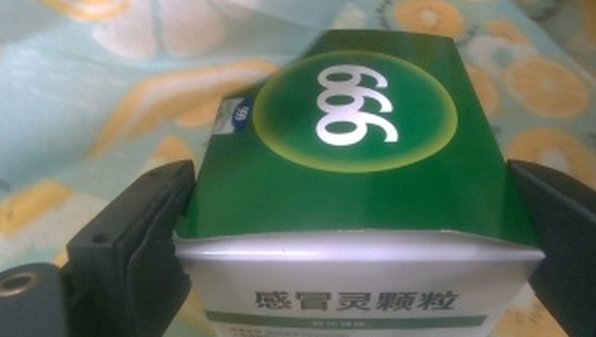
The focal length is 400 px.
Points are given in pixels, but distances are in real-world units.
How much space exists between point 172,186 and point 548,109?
21.0 cm

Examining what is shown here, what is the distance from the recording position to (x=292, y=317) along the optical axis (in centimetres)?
9.0

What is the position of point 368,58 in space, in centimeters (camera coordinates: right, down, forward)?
(2.0, -3.1, 11.0)

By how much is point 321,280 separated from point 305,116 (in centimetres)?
3.7

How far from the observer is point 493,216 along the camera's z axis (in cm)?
7.7

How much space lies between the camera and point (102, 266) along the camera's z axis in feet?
0.206

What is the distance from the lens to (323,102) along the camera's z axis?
0.095 metres

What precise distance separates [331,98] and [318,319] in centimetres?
5.1

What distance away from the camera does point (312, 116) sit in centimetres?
9.1

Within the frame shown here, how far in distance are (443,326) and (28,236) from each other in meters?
0.166

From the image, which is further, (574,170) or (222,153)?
(574,170)

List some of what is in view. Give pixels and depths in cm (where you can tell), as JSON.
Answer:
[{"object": "bag", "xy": [58, 76]}, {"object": "green box", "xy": [353, 166], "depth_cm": 8.2}]

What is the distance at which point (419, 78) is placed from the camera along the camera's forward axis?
3.99 inches

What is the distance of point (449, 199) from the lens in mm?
77

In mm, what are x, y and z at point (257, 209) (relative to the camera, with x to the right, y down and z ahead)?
(-8, 8, 77)

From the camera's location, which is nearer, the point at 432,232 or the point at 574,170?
the point at 432,232

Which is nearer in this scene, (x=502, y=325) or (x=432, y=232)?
(x=432, y=232)

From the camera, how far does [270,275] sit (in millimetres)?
77
